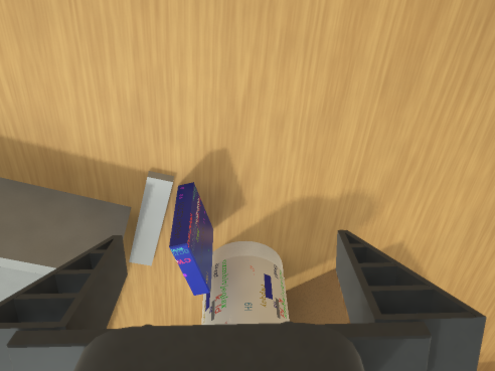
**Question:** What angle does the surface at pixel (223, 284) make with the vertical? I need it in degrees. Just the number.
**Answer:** 0

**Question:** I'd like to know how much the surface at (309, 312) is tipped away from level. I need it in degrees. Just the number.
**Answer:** 90

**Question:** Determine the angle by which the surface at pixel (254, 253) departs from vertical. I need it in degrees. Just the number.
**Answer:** 1

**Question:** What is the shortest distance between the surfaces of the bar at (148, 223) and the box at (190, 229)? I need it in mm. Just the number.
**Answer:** 4

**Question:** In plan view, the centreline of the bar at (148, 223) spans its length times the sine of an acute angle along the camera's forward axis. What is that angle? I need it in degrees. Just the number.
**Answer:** 73

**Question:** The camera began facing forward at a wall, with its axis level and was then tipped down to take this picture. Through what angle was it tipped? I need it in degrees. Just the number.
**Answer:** 51

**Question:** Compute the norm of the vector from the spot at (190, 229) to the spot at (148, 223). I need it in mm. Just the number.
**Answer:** 60

